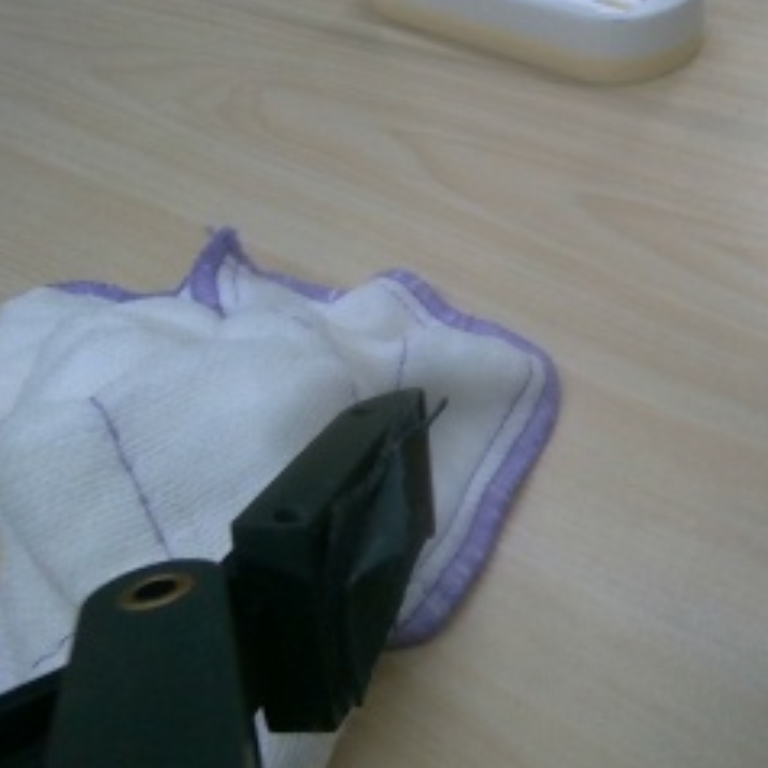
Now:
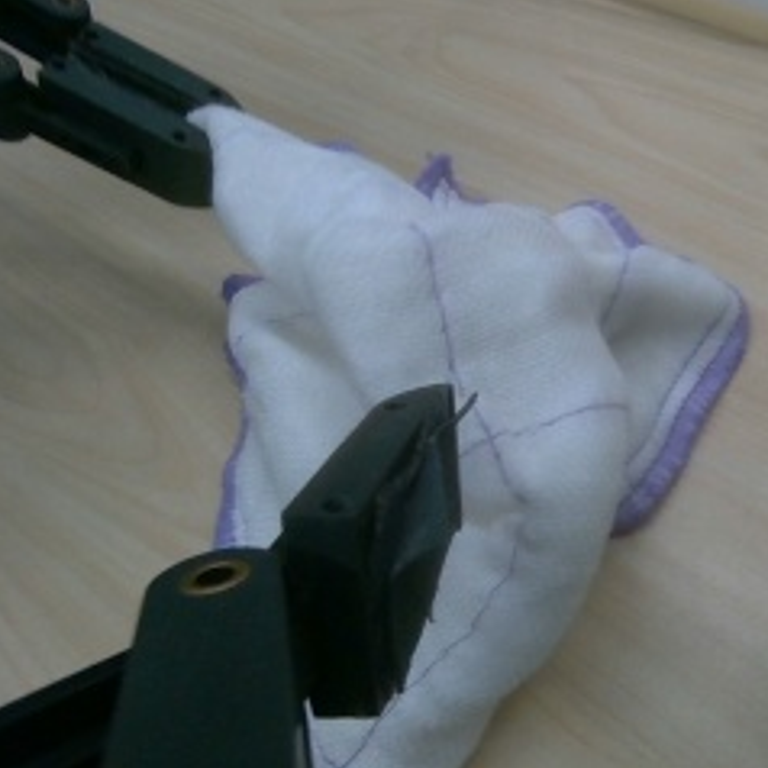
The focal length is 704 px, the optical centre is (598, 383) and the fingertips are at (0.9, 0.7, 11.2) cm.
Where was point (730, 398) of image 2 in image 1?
[538, 477]
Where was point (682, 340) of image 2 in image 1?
[484, 418]
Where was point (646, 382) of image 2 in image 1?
[448, 469]
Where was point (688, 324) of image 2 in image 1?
[490, 400]
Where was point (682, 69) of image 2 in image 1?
[505, 115]
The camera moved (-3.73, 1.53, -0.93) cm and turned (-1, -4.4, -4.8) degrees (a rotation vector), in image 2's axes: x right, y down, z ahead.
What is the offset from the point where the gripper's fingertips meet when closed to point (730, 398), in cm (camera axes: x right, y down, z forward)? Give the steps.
Match in image 1: (538, 477)
Lens distortion: small
Without the rotation = (538, 477) rotated by (1, 4.4, 4.8) degrees = (585, 461)
Shift in x = 585 - 730 = -145 px
Pixels from centre = 585 - 598 = -13 px
Depth = (focal length * move right - pixels from centre * move ahead) / shift = (704 * (-3.73) - (-13) * (-0.93)) / (-145) = (-2625.92 - 12.09) / (-145) = -2638.01 / (-145) = 18.2 cm
Right of the camera = (x - centre x) * depth / focal length = (730 - 598) * 18.2 / 704 = 3.4 cm
Down from the camera = (y - centre y) * depth / focal length = (398 - 383) * 18.2 / 704 = 0.4 cm
From the fingertips = (right, down, depth) - fingertips = (3.4, 0.4, 18.2) - (0.9, 0.7, 11.2) = (2.5, -0.3, 7.0) cm
Between the fingers? no
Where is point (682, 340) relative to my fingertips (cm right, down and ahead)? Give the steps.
Match in image 1: (484, 418)
Lens distortion: small
Without the rotation = (484, 418) rotated by (1, 4.4, 4.8) degrees = (537, 398)
Shift in x = 537 - 682 = -145 px
Pixels from centre = 537 - 598 = -61 px
Depth = (focal length * move right - pixels from centre * move ahead) / shift = (704 * (-3.73) - (-61) * (-0.93)) / (-145) = (-2625.92 - 56.73) / (-145) = -2682.65 / (-145) = 18.5 cm
Right of the camera = (x - centre x) * depth / focal length = (682 - 598) * 18.5 / 704 = 2.2 cm
Down from the camera = (y - centre y) * depth / focal length = (340 - 383) * 18.5 / 704 = -1.1 cm
From the fingertips = (right, down, depth) - fingertips = (2.2, -1.1, 18.5) - (0.9, 0.7, 11.2) = (1.3, -1.8, 7.3) cm
Between the fingers? no
